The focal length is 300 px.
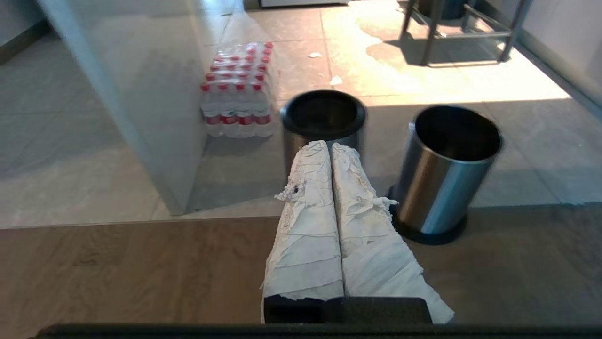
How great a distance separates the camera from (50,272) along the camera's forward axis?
827 mm

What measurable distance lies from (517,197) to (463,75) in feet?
2.453

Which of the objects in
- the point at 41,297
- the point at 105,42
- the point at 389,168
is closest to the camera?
the point at 105,42

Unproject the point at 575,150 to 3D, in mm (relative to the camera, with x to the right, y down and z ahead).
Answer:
(966, -76, 1059)

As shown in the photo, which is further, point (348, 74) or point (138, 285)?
point (348, 74)

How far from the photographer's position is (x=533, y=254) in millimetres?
804

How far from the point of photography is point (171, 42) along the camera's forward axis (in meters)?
0.891

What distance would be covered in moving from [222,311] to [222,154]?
0.568 m

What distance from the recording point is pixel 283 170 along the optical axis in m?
1.057

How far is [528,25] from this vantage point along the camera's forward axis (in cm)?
152.4

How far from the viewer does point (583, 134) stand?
3.678 ft

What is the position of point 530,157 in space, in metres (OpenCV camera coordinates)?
(0.796, -0.050, 1.046)

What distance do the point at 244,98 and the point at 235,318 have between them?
700 mm

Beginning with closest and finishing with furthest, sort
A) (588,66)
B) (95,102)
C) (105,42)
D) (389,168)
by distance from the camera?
(105,42) < (389,168) < (588,66) < (95,102)

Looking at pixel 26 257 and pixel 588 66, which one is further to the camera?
pixel 588 66

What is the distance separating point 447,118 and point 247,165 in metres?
0.654

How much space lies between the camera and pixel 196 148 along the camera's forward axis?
3.475 ft

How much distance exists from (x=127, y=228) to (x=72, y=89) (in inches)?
41.25

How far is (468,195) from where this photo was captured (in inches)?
28.04

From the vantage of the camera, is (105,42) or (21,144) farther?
(21,144)

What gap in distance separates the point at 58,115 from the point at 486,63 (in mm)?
2053

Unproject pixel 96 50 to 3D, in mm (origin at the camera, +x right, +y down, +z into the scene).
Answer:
(-385, -229, 568)

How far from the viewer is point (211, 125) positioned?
1.148 meters
